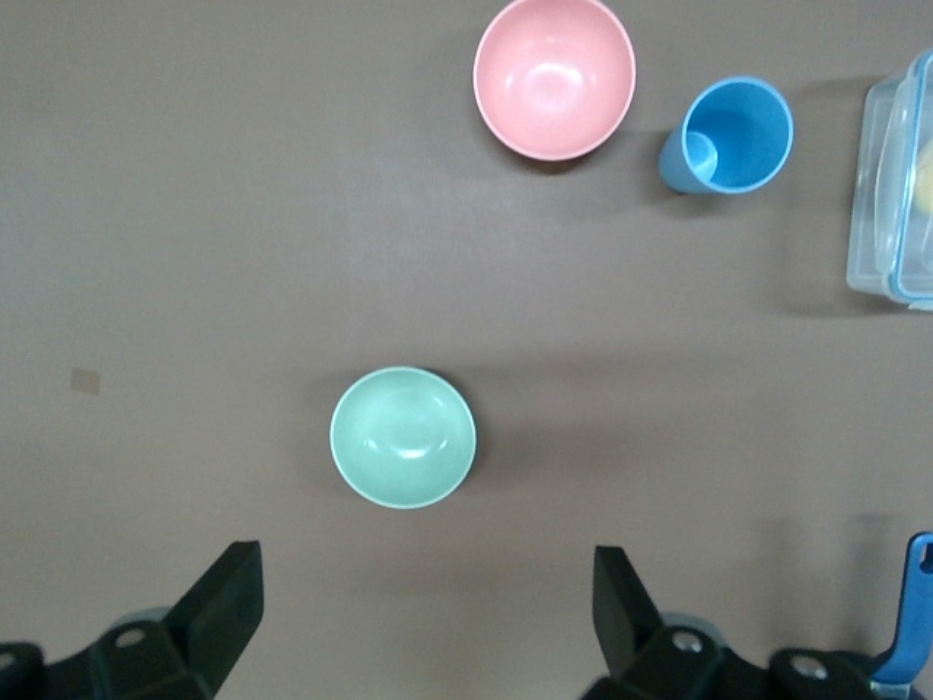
the green bowl seen at (x=403, y=430)_width	136 millimeters
the green bowl seen at (x=403, y=430) camera distance	565 millimeters
measured distance the pink bowl seen at (x=556, y=59) to the blue cup seen at (x=731, y=145)	173 millimeters
